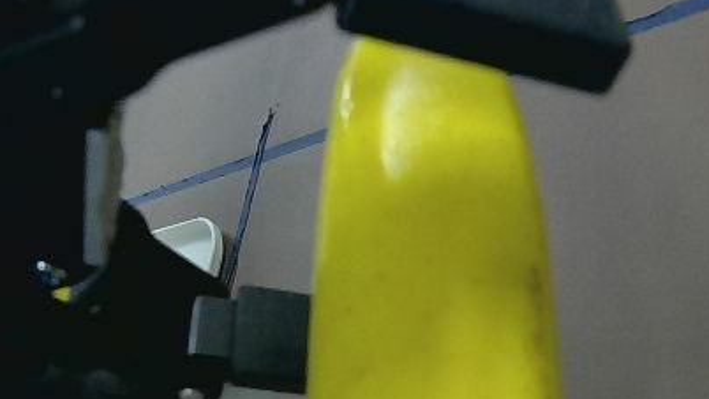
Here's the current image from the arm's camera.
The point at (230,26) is 25.2 centimetres above the table.
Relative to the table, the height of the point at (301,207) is 0.0 centimetres.
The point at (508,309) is 20.2 centimetres above the table.
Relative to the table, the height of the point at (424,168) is 21.4 centimetres.
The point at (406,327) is 21.3 centimetres above the table.
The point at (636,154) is 0.0 centimetres above the table.
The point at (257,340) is 18.9 centimetres above the table.
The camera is 29.7 centimetres above the table.
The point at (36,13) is 26.9 centimetres above the table.
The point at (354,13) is 24.5 centimetres above the table.
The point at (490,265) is 20.5 centimetres above the table.
